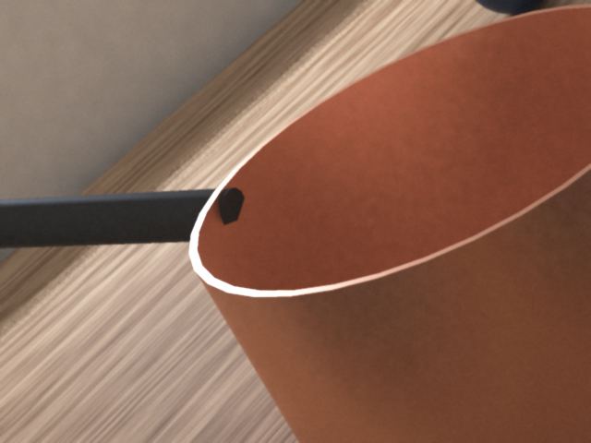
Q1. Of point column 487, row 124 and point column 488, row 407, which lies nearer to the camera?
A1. Point column 488, row 407, it seems.

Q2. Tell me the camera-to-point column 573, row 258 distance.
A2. Around 55.4 cm.

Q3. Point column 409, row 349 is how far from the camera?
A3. Estimated at 56.4 cm.

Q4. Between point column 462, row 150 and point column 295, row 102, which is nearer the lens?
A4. That's point column 462, row 150.

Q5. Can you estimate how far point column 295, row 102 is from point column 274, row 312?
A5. Somewhere around 53.3 cm.

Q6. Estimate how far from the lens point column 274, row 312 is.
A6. Approximately 58.2 cm.

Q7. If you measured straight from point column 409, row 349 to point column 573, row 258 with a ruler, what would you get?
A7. My estimate is 6.3 cm.

